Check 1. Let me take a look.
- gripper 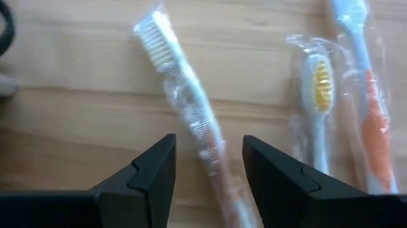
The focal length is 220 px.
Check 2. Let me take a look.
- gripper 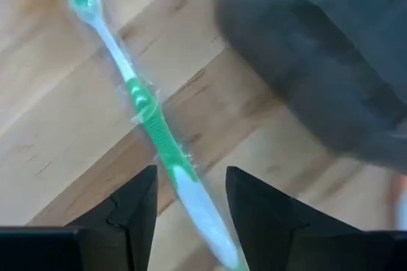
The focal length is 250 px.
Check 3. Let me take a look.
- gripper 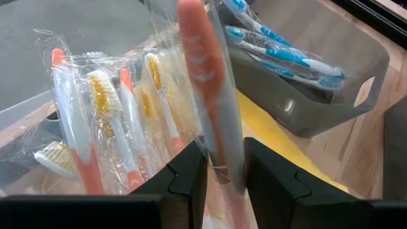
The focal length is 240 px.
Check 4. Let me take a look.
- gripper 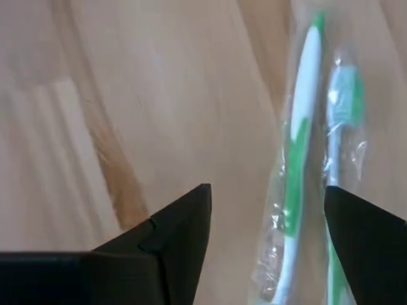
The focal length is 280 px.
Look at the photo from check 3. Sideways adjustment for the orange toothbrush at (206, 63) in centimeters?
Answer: left by 0.9cm
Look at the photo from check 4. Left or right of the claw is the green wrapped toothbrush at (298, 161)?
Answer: right
